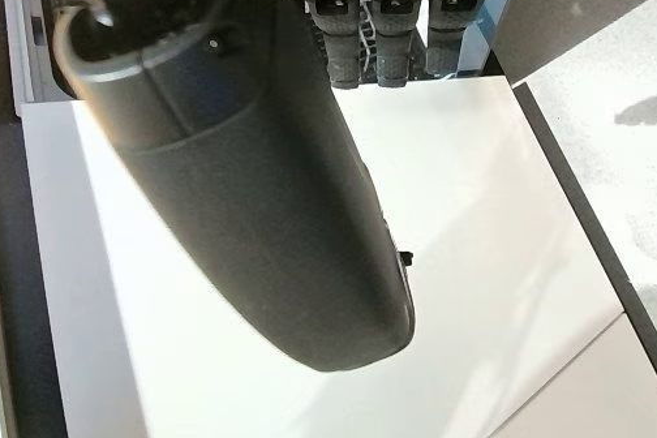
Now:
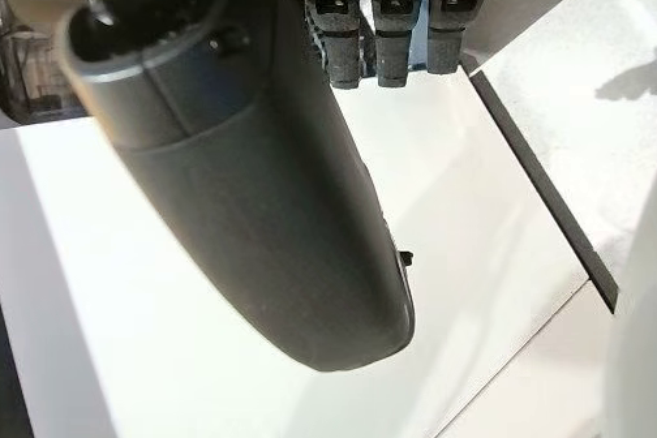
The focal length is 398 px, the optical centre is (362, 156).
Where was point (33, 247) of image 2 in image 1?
[78, 222]
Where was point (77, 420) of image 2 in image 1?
[107, 404]
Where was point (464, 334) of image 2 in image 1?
[493, 356]
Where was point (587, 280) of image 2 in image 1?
[622, 312]
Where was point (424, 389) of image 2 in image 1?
[449, 409]
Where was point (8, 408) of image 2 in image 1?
[40, 386]
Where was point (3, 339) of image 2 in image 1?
[41, 314]
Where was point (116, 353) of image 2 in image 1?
[150, 339]
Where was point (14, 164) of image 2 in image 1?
[66, 137]
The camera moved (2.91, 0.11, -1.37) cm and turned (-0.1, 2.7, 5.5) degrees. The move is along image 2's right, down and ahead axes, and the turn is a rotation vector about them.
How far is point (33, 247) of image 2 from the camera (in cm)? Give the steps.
Same point in image 1: (78, 222)
Lens distortion: small
With the camera's turn undone = (78, 222) rotated by (0.1, -2.7, -5.5) degrees = (57, 252)
Parallax in x = 57 - 33 = 24 px
Pixels from centre = 57 - 362 = -305 px
Depth = (focal length * move right - pixels from centre * move ahead) / parallax = (398 * 2.91 - (-305) * (-1.37)) / 24 = (1158.18 - 417.85) / 24 = 740.33 / 24 = 30.8 cm
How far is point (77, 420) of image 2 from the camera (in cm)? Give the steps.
Same point in image 1: (107, 404)
Lens distortion: small
With the camera's turn undone = (107, 404) rotated by (0.1, -2.7, -5.5) degrees = (106, 436)
Parallax in x = 106 - 77 = 29 px
Pixels from centre = 106 - 362 = -256 px
Depth = (focal length * move right - pixels from centre * move ahead) / parallax = (398 * 2.91 - (-256) * (-1.37)) / 29 = (1158.18 - 350.72) / 29 = 807.46 / 29 = 27.8 cm
